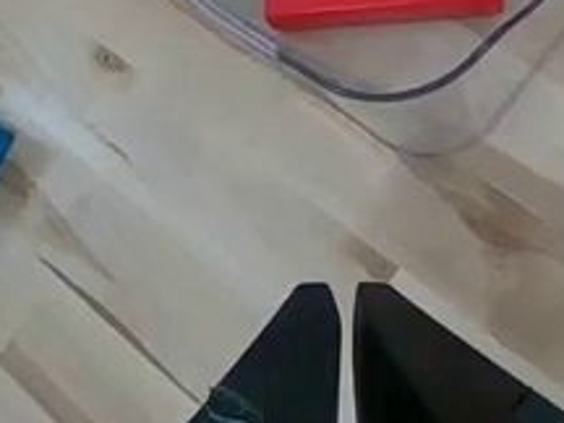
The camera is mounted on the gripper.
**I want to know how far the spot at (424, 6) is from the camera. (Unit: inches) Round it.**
12in

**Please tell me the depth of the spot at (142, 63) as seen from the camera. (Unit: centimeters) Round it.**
36cm

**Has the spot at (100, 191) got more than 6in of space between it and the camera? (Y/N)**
Y

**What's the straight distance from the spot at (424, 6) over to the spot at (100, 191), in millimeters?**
151mm

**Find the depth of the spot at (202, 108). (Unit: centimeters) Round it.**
35cm

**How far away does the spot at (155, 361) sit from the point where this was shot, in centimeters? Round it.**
33cm

